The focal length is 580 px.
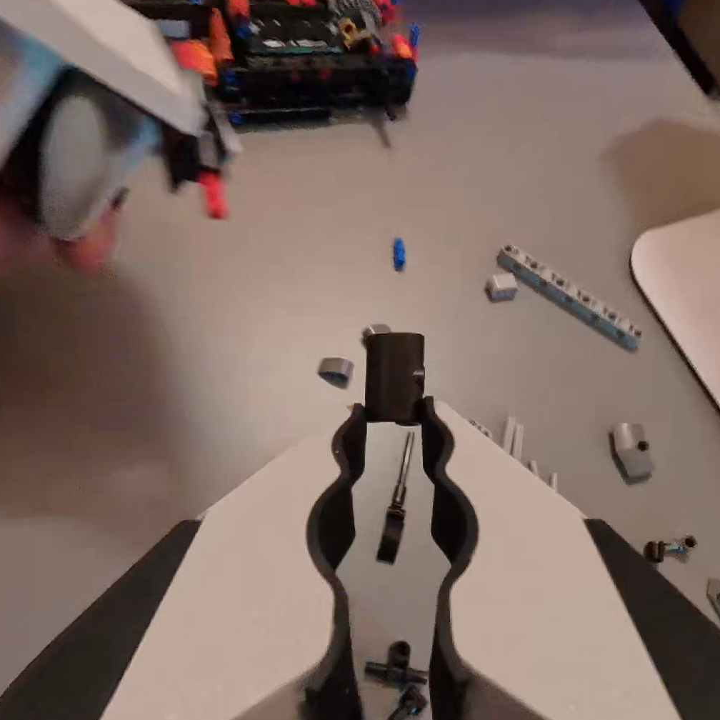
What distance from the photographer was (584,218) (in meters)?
0.34

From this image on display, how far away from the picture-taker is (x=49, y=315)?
0.26 meters

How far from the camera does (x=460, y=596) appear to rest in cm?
7.5

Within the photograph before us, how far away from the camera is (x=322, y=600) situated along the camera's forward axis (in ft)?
0.24

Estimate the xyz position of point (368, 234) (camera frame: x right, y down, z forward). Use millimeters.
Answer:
(6, -60, 310)

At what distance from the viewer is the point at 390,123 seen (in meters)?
0.35

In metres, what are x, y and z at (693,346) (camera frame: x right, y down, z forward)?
(0.179, -0.005, 0.301)

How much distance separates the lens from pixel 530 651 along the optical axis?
6.5 centimetres

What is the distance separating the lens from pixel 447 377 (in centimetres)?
27.4

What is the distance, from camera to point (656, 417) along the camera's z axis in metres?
0.28

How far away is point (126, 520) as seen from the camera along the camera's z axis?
0.22m
